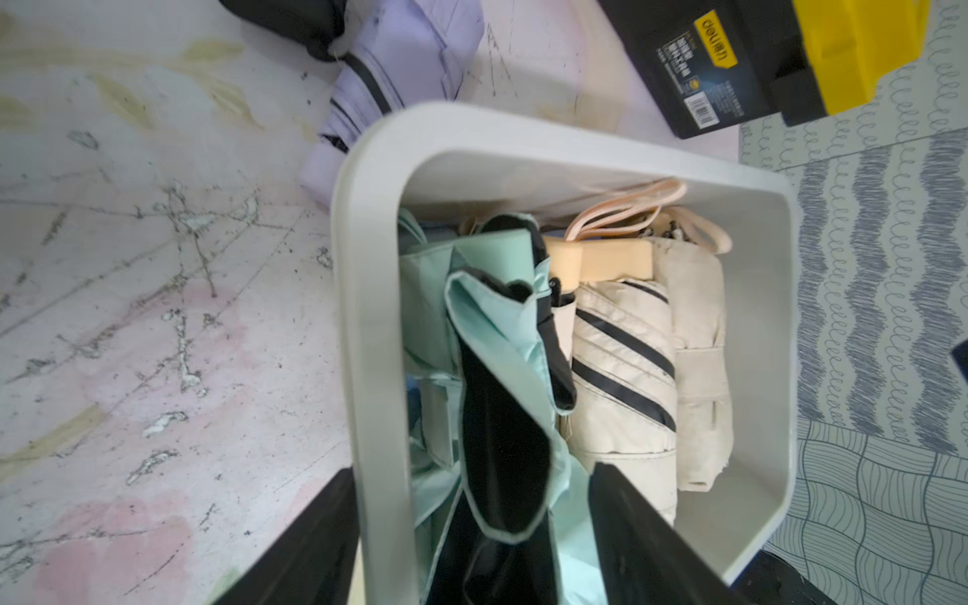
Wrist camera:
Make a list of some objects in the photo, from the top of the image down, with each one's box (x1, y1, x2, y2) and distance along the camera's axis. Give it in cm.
black and yellow box: [598, 0, 930, 138]; 32.4 cm
lavender folded umbrella: [299, 0, 484, 207]; 18.8 cm
white plastic bin: [332, 104, 798, 605]; 9.3 cm
beige folded umbrella: [650, 238, 734, 492]; 20.8 cm
beige folded umbrella: [562, 280, 677, 524]; 18.7 cm

